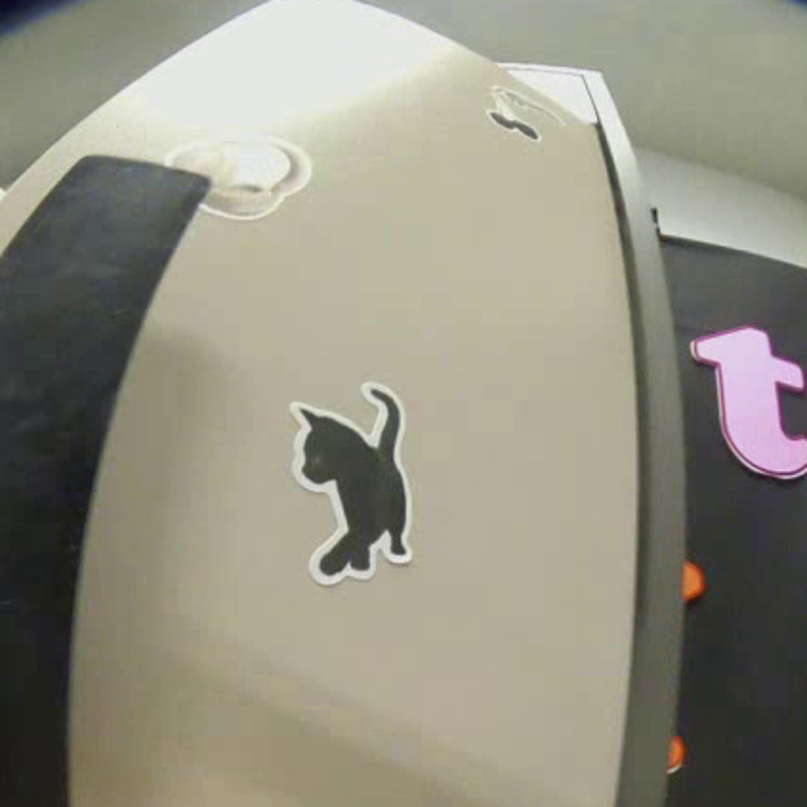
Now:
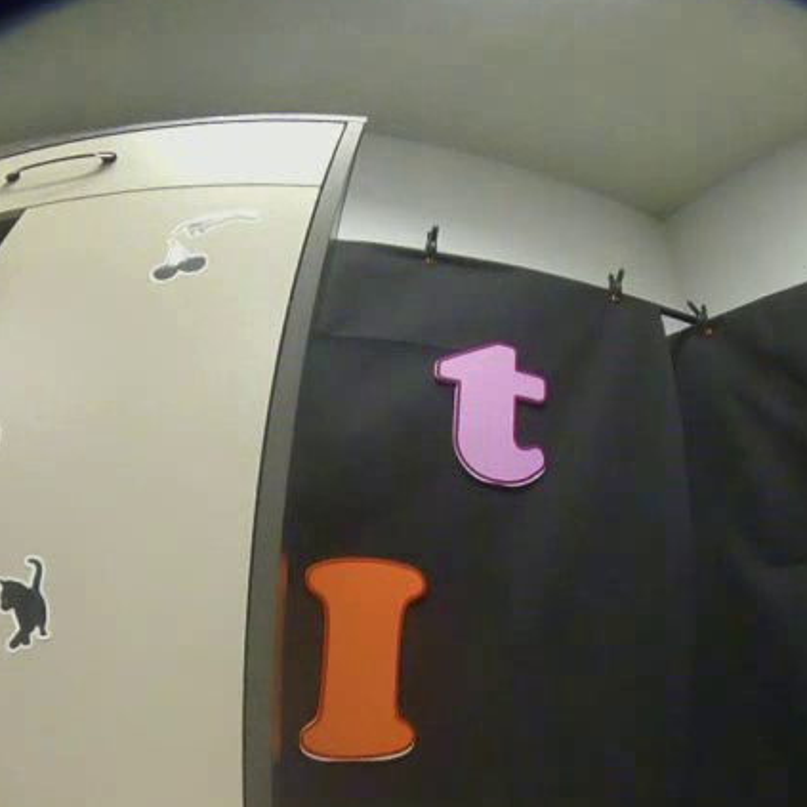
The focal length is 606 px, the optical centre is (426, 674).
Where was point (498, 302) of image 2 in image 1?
[737, 286]
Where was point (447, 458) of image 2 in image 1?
[718, 446]
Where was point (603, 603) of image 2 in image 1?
out of view
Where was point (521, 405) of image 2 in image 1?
[783, 392]
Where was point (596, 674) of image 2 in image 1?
out of view
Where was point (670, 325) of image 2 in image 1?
out of view
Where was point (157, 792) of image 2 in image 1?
out of view
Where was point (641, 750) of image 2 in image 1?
out of view
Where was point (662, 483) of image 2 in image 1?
out of view
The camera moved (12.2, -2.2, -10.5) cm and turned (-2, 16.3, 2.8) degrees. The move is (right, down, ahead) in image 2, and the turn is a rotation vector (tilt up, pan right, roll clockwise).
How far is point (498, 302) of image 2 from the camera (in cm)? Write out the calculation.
Same point in image 1: (737, 286)
Lens distortion: too large to triangulate
Depth ≈ 85.8 cm
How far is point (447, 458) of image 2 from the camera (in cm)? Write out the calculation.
Same point in image 1: (718, 446)
Lens distortion: too large to triangulate
Depth ≈ 82.1 cm
